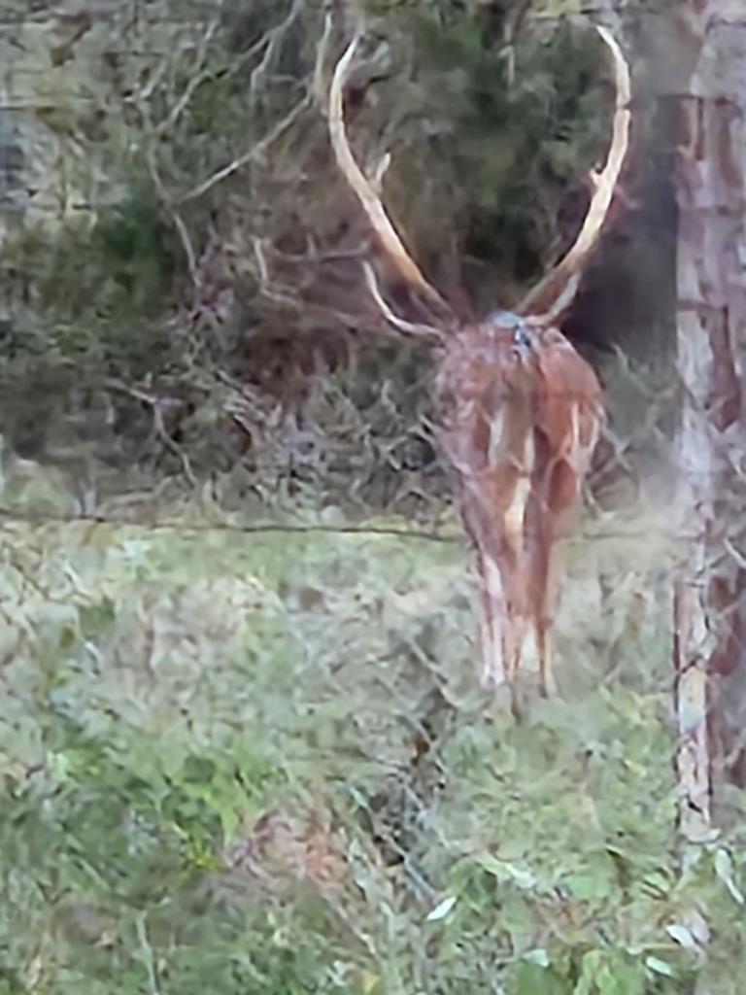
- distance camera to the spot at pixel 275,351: 4.9 m.
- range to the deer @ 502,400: 4.9 m.
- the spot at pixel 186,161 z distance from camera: 4.9 m.
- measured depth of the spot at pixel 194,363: 4.9 m.
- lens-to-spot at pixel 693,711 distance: 4.9 m.
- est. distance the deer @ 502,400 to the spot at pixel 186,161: 0.9 m.
